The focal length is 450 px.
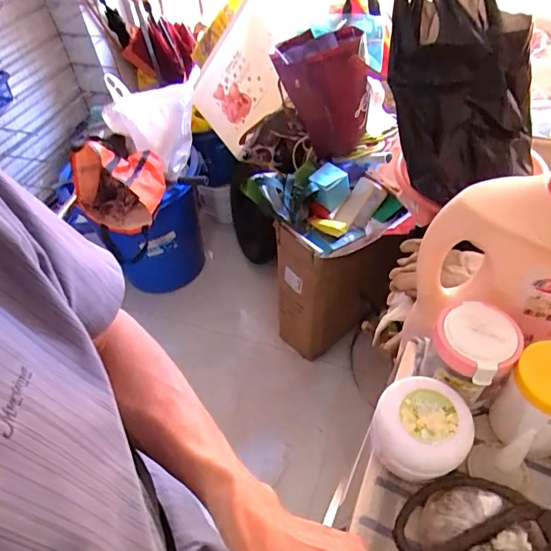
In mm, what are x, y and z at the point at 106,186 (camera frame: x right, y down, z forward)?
(-506, -266, 1339)

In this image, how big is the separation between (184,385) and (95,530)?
168mm

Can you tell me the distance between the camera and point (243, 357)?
1.70 m

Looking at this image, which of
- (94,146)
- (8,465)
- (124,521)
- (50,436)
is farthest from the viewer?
(94,146)

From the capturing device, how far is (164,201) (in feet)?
4.79

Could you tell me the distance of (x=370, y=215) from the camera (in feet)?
4.17

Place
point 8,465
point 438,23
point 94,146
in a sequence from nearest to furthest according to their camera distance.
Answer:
point 8,465, point 438,23, point 94,146

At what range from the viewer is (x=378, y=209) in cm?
128.8

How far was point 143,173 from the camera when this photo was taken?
132.5 centimetres

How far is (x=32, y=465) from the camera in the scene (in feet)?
0.73

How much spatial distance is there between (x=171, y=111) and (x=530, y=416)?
1205 mm

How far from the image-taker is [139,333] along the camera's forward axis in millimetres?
423

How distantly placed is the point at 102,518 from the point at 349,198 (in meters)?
1.13

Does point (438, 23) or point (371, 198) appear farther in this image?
point (371, 198)

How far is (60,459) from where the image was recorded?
239 millimetres

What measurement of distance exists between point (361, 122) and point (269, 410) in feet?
3.25

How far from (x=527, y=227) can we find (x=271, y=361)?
1.32 meters

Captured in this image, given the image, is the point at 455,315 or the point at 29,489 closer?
the point at 29,489

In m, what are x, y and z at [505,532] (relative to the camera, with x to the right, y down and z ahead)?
(0.188, 0.209, 0.365)

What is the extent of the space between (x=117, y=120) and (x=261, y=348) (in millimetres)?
926

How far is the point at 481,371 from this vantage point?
15.42 inches

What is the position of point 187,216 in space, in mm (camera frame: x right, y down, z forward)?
(-308, -209, 1573)

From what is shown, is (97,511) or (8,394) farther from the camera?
(97,511)
